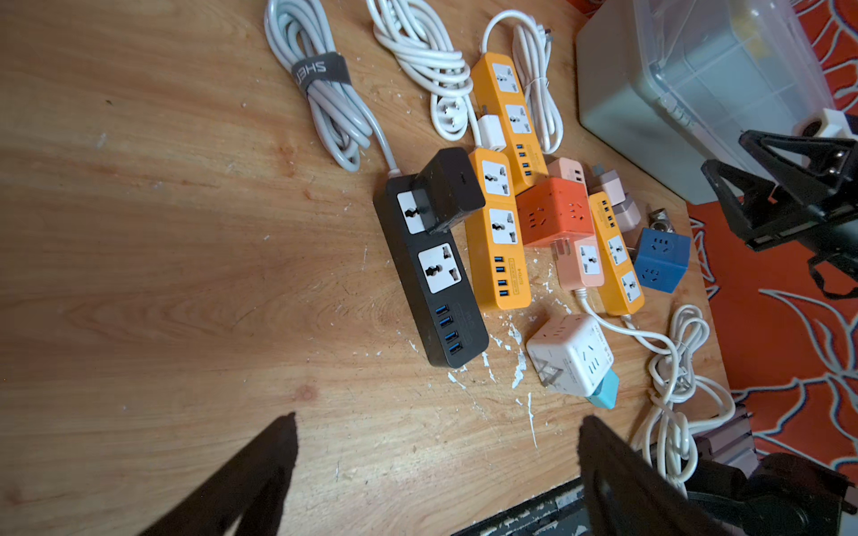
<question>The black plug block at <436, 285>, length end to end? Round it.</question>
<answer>Around 16 centimeters</answer>
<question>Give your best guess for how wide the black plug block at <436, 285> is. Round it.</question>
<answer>Around 6 centimeters</answer>
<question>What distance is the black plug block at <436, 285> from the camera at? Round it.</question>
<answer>Around 25 centimeters</answer>
